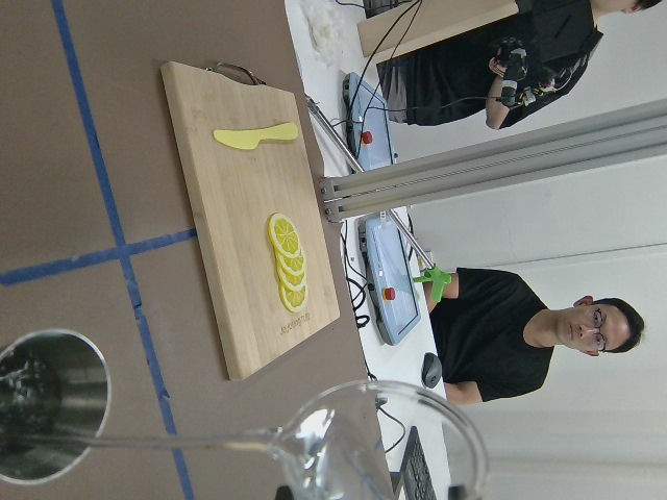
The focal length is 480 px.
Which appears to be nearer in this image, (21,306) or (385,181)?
(21,306)

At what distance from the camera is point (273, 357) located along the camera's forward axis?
21.51 inches

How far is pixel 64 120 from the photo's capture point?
1.254 feet

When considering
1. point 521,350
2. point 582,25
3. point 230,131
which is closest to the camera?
point 230,131

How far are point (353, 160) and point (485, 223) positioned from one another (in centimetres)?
166.1

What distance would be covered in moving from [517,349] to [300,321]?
130.7cm

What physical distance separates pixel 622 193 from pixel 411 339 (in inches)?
61.04

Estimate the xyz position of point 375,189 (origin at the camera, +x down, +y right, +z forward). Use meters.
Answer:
(-0.085, 0.059, 0.689)

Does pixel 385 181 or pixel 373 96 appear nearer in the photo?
pixel 385 181

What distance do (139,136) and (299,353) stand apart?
329mm

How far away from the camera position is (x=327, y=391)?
2.084 ft

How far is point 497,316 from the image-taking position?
66.68 inches

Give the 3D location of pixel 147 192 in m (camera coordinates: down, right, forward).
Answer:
(-0.052, -0.173, 0.445)

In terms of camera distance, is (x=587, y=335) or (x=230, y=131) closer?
(x=230, y=131)

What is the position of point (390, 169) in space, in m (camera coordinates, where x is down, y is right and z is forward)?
(-0.111, 0.078, 0.677)

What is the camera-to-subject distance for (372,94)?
1217 millimetres

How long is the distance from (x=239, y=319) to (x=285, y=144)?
251 millimetres

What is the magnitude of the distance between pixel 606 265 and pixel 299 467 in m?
2.500

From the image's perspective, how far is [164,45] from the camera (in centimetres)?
49.3

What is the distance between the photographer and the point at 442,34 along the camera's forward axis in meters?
1.249

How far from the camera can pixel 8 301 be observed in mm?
326

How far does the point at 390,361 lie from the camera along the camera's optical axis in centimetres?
113.4

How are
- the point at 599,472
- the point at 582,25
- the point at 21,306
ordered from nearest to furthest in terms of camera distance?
1. the point at 21,306
2. the point at 582,25
3. the point at 599,472
